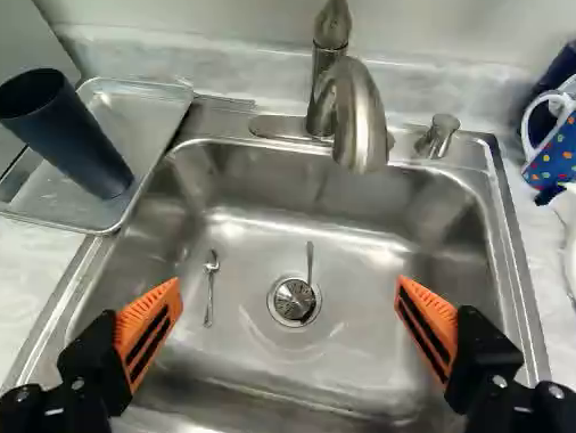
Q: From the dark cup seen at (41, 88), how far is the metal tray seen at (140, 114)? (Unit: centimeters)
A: 20.5
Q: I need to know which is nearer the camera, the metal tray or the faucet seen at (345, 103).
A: faucet
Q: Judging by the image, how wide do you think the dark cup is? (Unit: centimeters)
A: 8.0
